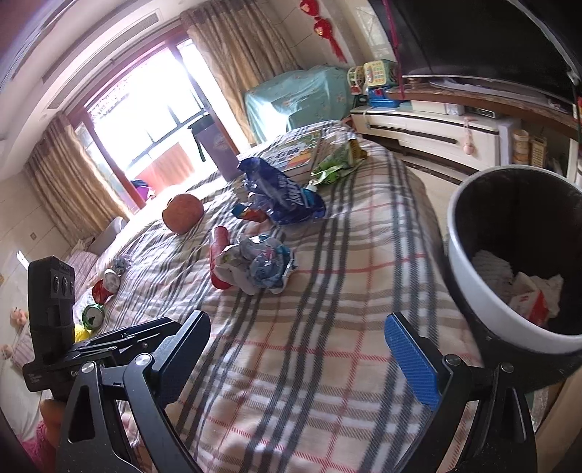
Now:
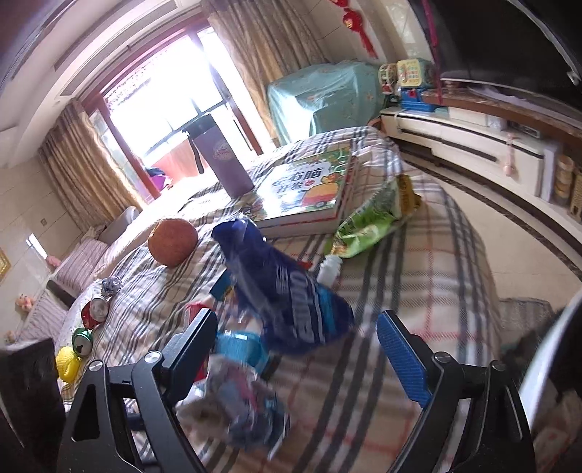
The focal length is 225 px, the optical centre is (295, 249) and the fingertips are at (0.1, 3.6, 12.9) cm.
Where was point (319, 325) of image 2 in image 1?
[305, 201]
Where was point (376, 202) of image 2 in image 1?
[336, 157]
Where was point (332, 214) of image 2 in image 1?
[307, 169]
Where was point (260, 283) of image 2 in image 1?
[271, 183]
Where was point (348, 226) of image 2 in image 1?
[318, 169]
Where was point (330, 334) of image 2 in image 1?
[311, 205]
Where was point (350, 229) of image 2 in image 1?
[319, 170]
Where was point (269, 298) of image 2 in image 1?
[276, 188]
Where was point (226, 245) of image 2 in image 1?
[246, 169]
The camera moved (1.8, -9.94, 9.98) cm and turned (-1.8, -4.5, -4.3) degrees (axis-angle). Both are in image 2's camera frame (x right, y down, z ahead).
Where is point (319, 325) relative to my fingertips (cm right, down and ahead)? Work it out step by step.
Same point in image 1: (305, 201)
Lens distortion: small
With the camera's turn undone = (305, 201) rotated by (1.8, 4.5, 4.3) degrees = (327, 195)
Parallax in y = 195 - 325 = -130 px
Pixels from centre = 195 - 249 = -54 px
Depth = (focal length * move down - pixels from centre * move ahead) / parallax = (225 * (-9.94) - (-54) * 9.98) / (-130) = (-2236.5 - (-538.92)) / (-130) = -1697.58 / (-130) = 13.1 cm
Right of the camera: about 1.4 cm
Down from the camera: about 4.6 cm
Offset = (right, down, depth) - fingertips = (1.4, 4.6, 13.1) - (0.1, 3.6, 12.9) = (1.3, 1.0, 0.2) cm
Between the fingers? yes
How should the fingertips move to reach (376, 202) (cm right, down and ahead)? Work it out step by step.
Same point in image 1: (336, 157)
Lens distortion: too large to triangulate
Estimated depth: about 20.4 cm
Right of the camera: about 7.9 cm
Down from the camera: about -4.6 cm
Offset = (right, down, depth) - fingertips = (7.9, -4.6, 20.4) - (0.1, 3.6, 12.9) = (7.8, -8.2, 7.5) cm
Between the fingers? no
